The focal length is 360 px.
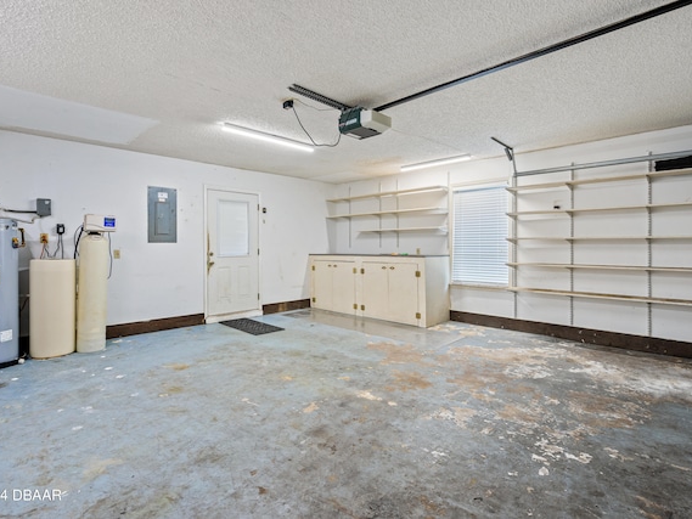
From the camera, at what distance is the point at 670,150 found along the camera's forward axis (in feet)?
13.1

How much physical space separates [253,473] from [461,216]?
16.1 feet

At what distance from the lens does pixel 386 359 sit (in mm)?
3914

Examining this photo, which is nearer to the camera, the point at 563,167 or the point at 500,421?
the point at 500,421

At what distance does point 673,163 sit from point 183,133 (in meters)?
5.57

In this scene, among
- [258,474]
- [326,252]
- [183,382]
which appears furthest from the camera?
[326,252]

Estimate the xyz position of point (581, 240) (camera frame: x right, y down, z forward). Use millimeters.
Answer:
(3079, -253, 4589)

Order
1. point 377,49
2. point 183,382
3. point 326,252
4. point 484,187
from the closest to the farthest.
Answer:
point 377,49 → point 183,382 → point 484,187 → point 326,252

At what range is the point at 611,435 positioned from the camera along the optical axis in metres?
2.31

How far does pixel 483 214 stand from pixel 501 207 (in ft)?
0.96

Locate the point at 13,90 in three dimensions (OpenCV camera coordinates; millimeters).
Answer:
(-2817, -1435, 3083)

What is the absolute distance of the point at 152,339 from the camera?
482cm

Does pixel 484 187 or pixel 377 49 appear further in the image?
pixel 484 187

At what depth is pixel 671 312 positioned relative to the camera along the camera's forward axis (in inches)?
158

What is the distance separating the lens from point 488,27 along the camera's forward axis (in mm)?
2208

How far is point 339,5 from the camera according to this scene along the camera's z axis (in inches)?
79.1

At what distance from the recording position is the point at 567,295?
15.4 ft

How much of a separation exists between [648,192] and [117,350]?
21.5 ft

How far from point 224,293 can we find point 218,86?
3.76m

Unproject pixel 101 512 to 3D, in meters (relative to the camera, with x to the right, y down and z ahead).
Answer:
(-1.14, 1.18, 1.69)

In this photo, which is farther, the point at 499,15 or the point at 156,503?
the point at 499,15

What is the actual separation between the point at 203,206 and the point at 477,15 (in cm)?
483

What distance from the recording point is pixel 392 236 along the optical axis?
6.78 metres
